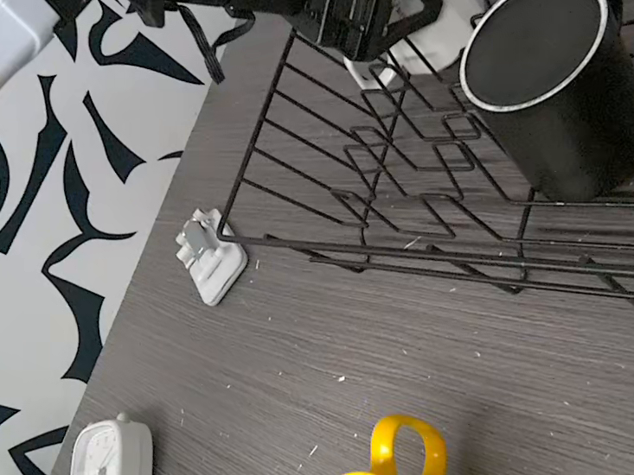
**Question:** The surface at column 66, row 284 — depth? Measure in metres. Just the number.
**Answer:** 0.792

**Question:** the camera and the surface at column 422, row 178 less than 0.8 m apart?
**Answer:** yep

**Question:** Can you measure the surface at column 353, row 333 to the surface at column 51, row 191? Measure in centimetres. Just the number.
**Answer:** 48.9

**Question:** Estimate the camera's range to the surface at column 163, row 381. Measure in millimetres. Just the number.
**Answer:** 633

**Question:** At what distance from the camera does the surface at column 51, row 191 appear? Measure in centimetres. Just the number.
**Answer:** 77.2

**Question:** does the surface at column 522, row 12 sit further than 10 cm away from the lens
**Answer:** yep

